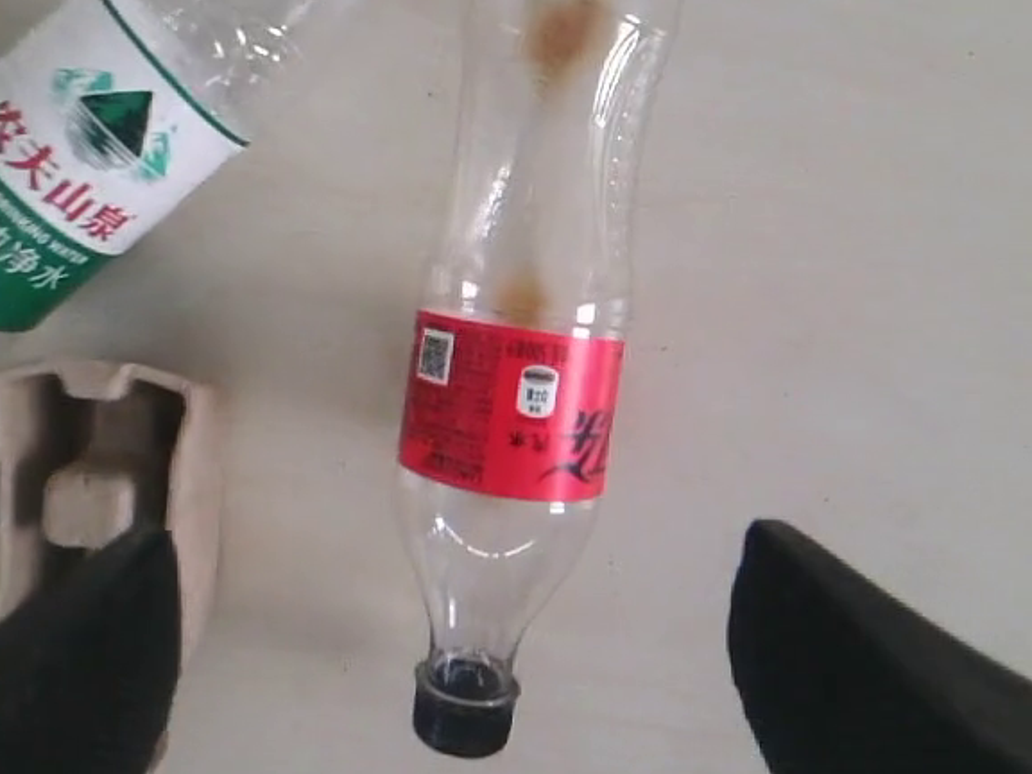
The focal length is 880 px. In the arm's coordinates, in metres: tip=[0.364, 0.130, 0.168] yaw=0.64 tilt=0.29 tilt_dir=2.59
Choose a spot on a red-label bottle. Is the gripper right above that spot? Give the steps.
Red-label bottle: at (509, 423)
Where the gripper would land: (497, 435)
Offset right in the image ≈ 0.003 m
Offset up in the image ≈ 0.004 m
Image right, in the arm's axes = (cos(yaw), sin(yaw)) = (cos(0.64), sin(0.64)) = (0.802, 0.597)
Image up, in the arm's axes = (-sin(yaw), cos(yaw)) = (-0.597, 0.802)
Move = offset right × image right + offset up × image up = 0.003 × (0.802, 0.597) + 0.004 × (-0.597, 0.802) = (0.000, 0.005) m
New position = tip + move = (0.364, 0.130) + (0.000, 0.005) = (0.364, 0.135) m
Length of the move = √(0.000² + 0.005²) = 0.005 m
Lined up (within 0.02 m)? 0.005 < 0.02, so yes
